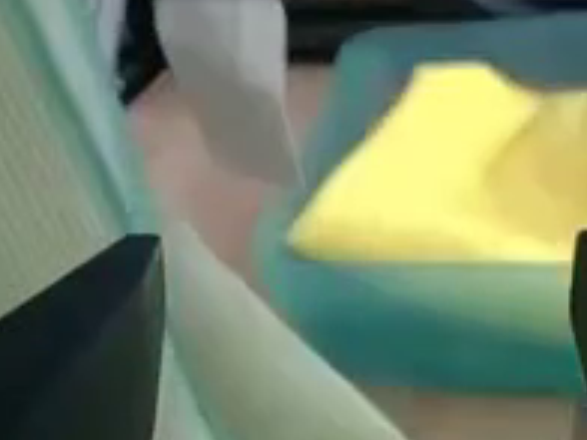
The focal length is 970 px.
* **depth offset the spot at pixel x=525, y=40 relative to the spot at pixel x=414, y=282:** 0.11 m
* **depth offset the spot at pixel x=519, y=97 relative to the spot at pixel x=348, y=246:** 0.07 m
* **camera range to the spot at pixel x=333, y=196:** 0.39 m
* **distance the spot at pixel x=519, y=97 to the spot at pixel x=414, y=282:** 0.14 m
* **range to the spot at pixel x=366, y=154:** 0.41 m
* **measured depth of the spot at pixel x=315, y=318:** 0.38 m
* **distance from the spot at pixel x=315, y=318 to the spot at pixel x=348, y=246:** 0.03 m
